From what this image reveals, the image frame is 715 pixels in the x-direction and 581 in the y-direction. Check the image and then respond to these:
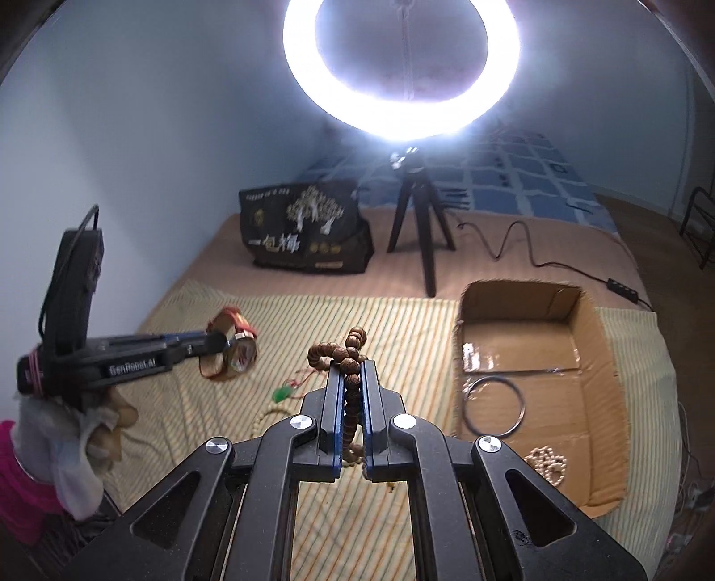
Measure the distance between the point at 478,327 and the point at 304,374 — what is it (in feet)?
0.739

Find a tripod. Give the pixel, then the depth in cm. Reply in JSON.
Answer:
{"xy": [424, 223], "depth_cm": 35.4}

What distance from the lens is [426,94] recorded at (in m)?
0.241

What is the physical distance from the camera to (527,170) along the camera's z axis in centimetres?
67.7

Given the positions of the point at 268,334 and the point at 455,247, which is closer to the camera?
the point at 268,334

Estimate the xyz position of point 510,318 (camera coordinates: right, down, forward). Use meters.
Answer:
(0.205, 0.028, 0.314)

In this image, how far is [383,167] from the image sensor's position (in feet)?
2.665

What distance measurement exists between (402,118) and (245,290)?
38.6 cm

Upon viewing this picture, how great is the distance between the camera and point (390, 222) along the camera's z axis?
547mm

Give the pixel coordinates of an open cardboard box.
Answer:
(595, 402)

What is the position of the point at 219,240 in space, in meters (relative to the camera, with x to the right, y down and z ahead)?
(-0.345, -0.148, 0.650)

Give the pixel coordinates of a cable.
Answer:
[530,252]

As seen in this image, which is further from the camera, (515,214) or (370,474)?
(515,214)

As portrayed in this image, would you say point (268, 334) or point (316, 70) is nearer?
point (316, 70)

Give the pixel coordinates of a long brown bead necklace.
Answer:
(344,353)

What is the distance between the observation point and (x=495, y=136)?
84.3 cm

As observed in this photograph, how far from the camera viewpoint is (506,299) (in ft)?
0.981

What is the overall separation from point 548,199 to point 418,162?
471 mm

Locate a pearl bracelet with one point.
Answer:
(545, 463)

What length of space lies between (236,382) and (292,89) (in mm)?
1013

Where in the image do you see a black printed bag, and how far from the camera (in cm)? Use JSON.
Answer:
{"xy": [306, 234], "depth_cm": 44.1}

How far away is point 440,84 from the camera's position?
0.748ft

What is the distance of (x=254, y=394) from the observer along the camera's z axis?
0.326 metres
